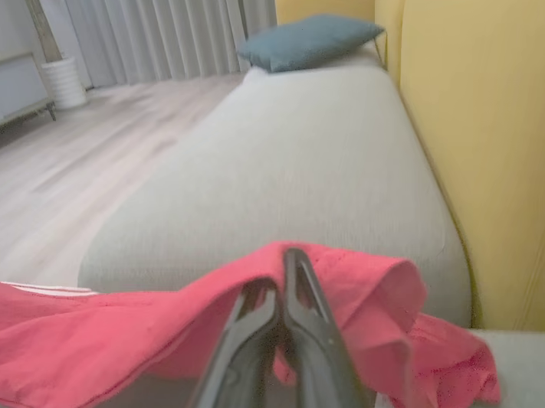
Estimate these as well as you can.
the teal cushion at [308, 40] camera depth (centimetres)	147.8
pixel [379, 106] or pixel [165, 246] farther away	pixel [379, 106]
lens-to-pixel [174, 195] distance (centimetres)	63.6
